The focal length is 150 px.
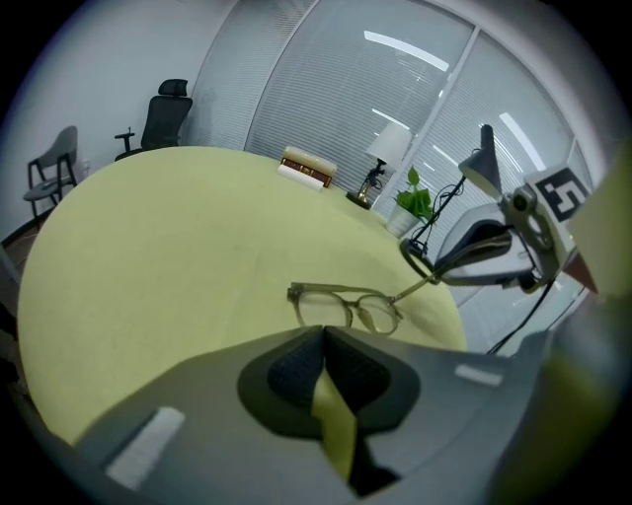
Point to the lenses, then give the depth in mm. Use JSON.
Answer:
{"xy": [346, 308], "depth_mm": 155}

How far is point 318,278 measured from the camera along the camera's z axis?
173 mm

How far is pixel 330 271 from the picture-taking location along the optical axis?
0.629ft

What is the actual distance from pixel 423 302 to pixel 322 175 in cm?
56.1

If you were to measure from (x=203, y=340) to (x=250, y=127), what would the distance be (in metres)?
1.352

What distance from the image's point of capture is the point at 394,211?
0.488 metres

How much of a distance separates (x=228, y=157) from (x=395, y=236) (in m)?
0.647

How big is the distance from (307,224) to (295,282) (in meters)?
0.141

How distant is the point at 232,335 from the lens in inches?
3.53

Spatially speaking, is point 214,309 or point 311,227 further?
point 311,227

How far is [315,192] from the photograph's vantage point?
1.513ft

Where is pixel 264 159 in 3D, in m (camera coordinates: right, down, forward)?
(-0.245, -0.415, 0.584)

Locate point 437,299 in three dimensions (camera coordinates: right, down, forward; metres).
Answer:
(0.272, 0.110, 0.279)

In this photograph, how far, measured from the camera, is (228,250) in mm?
146

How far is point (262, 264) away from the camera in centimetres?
15.2

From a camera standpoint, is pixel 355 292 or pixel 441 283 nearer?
pixel 355 292

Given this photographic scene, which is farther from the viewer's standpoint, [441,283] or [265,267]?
[441,283]

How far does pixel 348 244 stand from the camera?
0.275 metres
